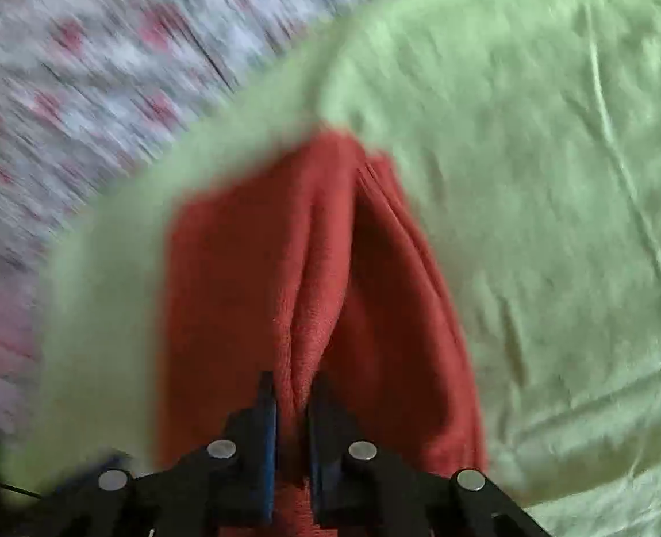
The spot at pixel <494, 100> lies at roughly 19.2 cm from the camera.
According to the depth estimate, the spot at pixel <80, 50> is 23.7 cm from the camera.
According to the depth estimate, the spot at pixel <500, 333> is 14.8 cm from the camera.
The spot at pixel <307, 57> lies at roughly 26.8 cm from the camera.
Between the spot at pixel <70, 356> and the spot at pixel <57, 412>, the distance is 10.1 cm.
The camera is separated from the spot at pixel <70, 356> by 41.9 cm.
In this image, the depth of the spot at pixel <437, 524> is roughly 6.4 cm.
